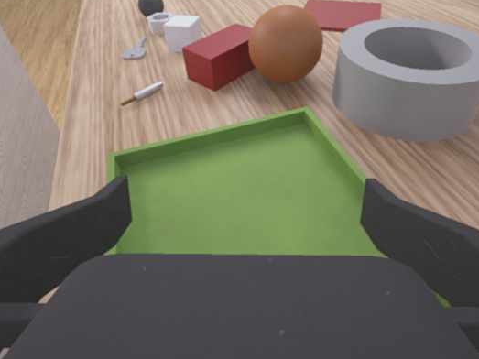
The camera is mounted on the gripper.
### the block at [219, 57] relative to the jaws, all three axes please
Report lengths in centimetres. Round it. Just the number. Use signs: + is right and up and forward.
-2, 6, 16

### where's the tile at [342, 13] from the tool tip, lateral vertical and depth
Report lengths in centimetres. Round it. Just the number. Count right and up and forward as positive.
12, 11, 32

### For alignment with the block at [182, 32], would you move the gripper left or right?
left

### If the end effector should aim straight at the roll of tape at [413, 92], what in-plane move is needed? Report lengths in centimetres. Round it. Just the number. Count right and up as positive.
11, 4

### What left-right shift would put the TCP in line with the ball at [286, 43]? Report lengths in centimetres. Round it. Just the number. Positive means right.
3

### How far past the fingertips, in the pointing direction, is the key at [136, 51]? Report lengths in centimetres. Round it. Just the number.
24

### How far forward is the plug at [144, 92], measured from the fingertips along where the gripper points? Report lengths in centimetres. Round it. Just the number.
16

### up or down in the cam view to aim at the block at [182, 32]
up

